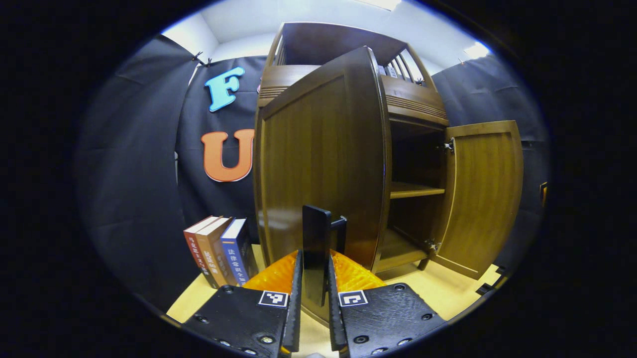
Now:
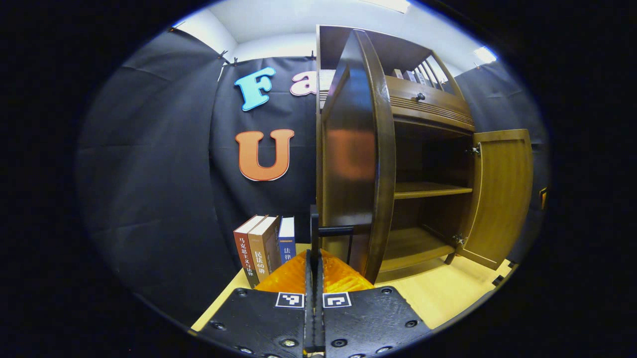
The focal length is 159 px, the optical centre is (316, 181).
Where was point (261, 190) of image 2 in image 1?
[224, 191]
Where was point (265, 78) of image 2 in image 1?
[233, 78]
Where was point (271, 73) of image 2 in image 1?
[241, 73]
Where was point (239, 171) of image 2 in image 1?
[204, 172]
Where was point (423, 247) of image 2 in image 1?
[395, 251]
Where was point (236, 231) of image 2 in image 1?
[186, 231]
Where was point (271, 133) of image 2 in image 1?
[235, 133]
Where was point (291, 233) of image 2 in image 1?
[235, 234]
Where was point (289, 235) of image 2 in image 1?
[231, 236]
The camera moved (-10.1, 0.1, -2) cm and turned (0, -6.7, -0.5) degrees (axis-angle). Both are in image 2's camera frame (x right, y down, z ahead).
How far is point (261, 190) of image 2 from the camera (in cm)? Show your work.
Same point in image 1: (224, 191)
Lens distortion: too large to triangulate
Estimated depth ≈ 81.6 cm
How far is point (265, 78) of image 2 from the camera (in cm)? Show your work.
Same point in image 1: (233, 78)
Lens distortion: too large to triangulate
Estimated depth ≈ 76.0 cm
